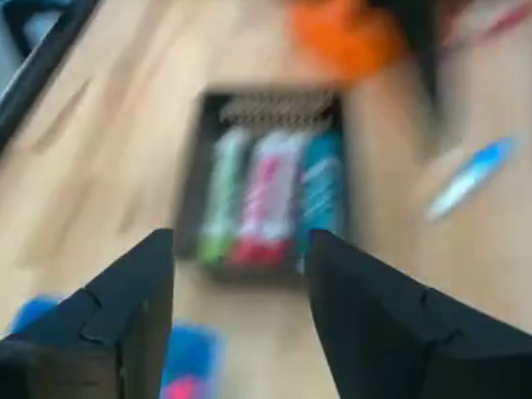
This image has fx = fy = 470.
my fingertips and the black bin @ column 272, row 101: how far apart?
A: 178 mm B: 264 mm
B

